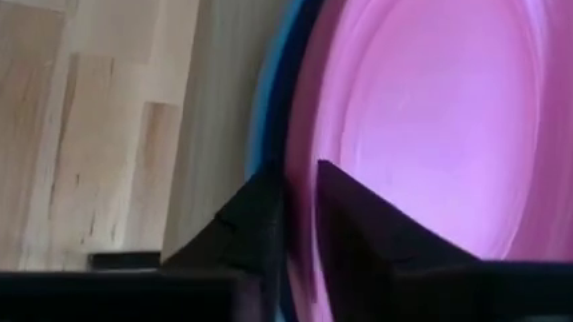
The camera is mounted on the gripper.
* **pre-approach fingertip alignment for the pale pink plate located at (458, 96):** right 6.5 centimeters, then up 0.3 centimeters
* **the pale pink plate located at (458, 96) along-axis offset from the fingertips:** 5.6 centimeters
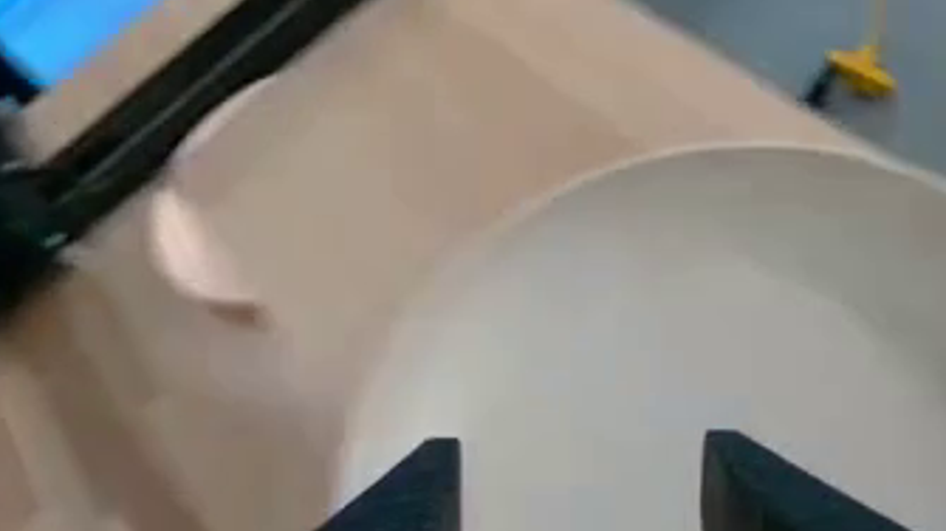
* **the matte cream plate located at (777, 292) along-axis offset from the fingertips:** 16.3 centimeters
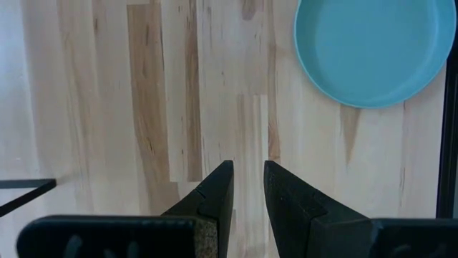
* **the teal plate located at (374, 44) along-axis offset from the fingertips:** 21.6 centimeters
